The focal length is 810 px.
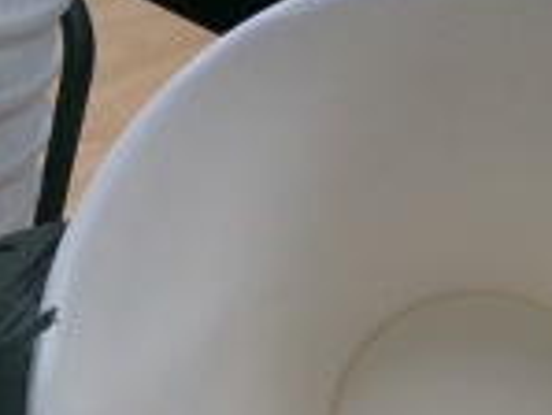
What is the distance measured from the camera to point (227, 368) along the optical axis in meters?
0.09

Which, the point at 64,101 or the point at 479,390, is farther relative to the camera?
the point at 64,101

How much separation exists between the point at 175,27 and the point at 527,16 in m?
0.51

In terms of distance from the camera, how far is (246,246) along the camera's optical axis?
0.272 feet

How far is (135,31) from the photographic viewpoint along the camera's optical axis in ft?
1.76

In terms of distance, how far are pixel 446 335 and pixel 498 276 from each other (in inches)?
0.42

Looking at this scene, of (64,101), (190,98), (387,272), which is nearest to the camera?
(190,98)

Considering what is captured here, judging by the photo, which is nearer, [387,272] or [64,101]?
[387,272]

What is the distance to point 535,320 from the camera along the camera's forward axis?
0.301ft

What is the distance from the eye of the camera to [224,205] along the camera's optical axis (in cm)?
7.9

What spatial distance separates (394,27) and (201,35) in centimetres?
50.6

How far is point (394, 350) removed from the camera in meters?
0.10

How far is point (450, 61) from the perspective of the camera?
0.07 metres

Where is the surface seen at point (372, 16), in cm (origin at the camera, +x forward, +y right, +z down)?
(7.1, 0.9, -1.6)

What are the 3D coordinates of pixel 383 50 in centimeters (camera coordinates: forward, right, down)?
(7.3, 1.0, -1.4)

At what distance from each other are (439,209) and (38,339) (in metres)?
0.04

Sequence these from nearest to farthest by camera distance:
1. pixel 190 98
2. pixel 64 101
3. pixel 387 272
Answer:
pixel 190 98 < pixel 387 272 < pixel 64 101

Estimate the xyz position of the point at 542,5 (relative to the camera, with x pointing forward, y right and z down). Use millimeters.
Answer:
(67, 23, -17)

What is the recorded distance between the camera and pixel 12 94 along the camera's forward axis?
0.15m

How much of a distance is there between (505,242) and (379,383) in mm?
25

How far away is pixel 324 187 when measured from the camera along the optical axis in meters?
0.08

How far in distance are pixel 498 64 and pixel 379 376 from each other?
4.4cm
